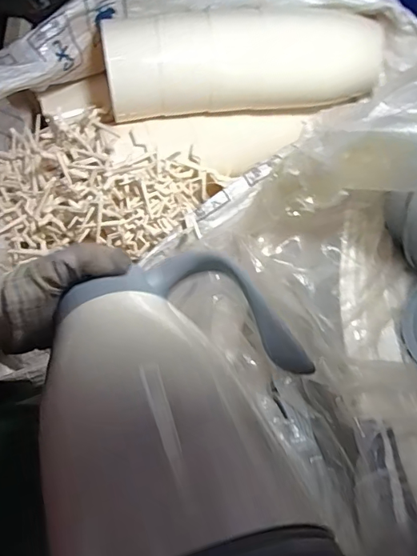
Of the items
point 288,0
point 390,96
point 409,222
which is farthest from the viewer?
point 288,0

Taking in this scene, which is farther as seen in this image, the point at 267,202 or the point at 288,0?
the point at 288,0

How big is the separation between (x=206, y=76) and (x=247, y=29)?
79 mm

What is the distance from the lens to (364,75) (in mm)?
718

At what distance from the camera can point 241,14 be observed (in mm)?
668

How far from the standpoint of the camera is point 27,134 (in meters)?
0.761

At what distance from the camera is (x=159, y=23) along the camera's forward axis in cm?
66.3

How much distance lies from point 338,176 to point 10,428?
41.0 centimetres

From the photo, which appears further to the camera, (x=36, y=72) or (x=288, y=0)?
(x=288, y=0)

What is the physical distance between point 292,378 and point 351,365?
0.103m

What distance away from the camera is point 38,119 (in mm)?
751

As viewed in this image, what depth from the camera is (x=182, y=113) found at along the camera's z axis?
2.446 ft

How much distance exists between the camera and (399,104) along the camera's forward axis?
53.0 centimetres

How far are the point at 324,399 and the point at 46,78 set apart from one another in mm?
553

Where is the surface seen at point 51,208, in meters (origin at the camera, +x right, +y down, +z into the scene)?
(-0.220, -0.098, 0.669)

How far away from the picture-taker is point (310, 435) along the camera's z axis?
0.591 metres

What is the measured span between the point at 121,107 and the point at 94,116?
0.043 meters

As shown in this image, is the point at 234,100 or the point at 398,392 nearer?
the point at 398,392

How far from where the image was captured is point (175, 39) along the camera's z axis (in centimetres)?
67.0

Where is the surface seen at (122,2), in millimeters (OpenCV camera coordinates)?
(-123, -387, 681)

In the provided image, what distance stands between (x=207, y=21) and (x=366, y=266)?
38.8 cm

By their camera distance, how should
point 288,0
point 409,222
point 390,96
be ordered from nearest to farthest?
point 390,96
point 409,222
point 288,0

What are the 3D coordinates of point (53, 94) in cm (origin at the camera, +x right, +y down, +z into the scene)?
(-24.5, -28.7, 75.1)
